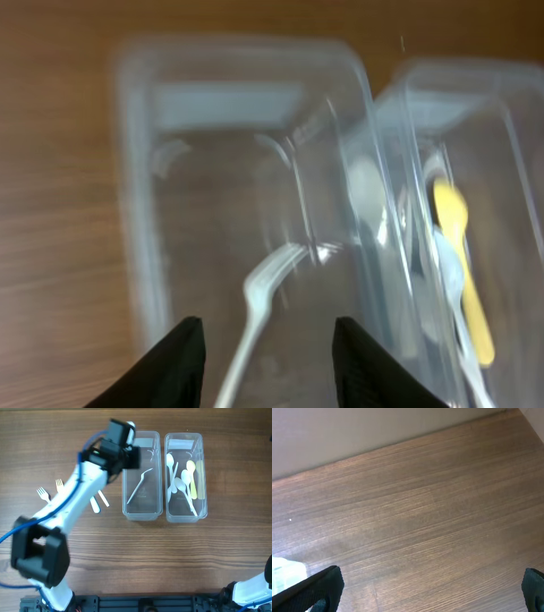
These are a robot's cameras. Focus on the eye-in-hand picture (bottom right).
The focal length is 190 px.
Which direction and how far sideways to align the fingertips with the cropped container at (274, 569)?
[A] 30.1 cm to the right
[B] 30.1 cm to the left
[B] 30.1 cm to the left
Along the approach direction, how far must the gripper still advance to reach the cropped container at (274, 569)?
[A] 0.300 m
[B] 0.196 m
[B] 0.196 m
